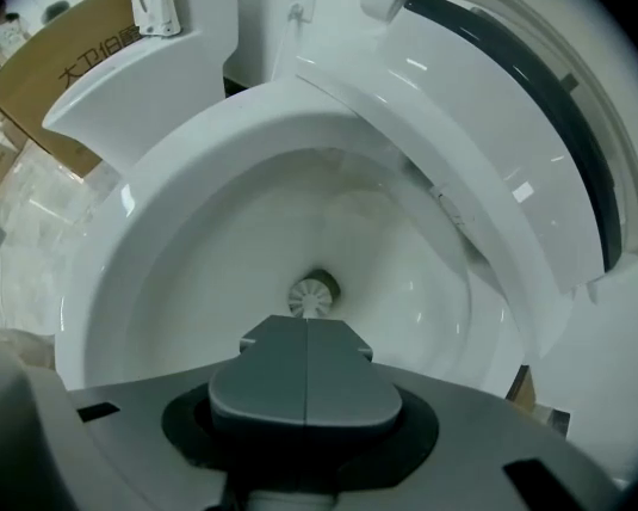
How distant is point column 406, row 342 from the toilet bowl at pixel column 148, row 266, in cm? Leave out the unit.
30
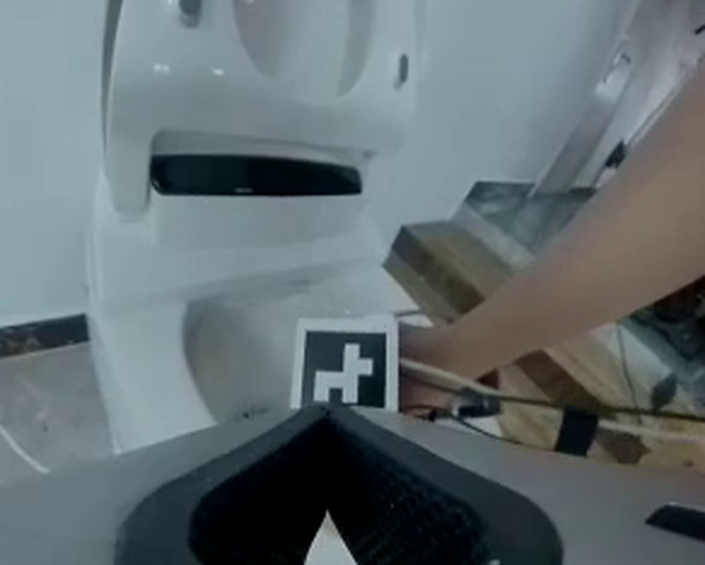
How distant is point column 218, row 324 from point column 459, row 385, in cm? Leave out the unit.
35
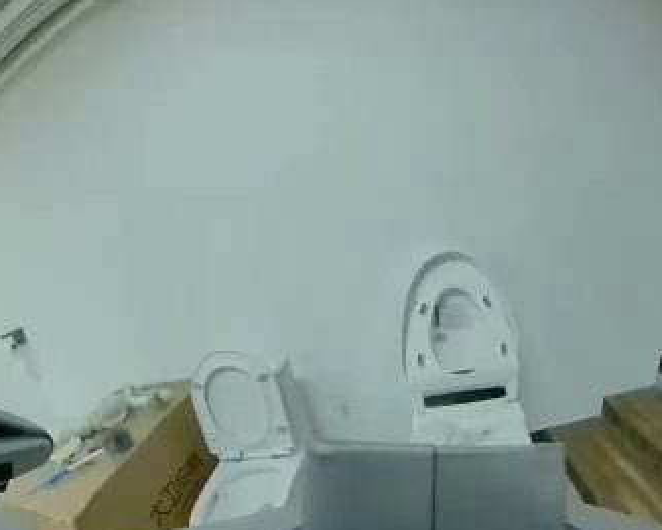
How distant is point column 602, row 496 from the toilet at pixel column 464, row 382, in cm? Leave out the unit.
75
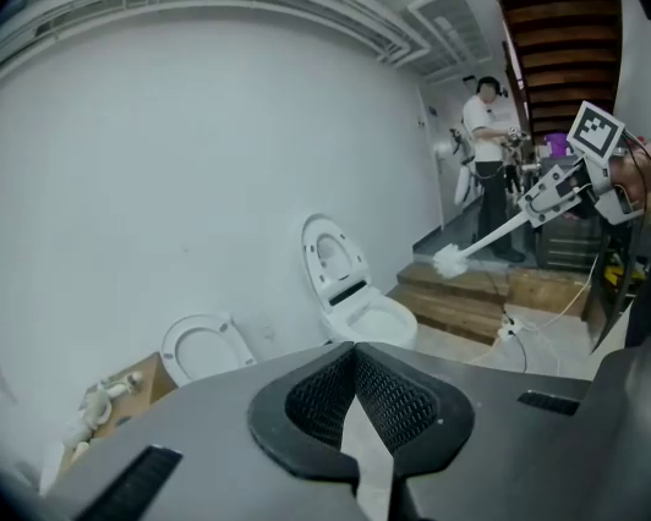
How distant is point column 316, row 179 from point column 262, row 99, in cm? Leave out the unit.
63
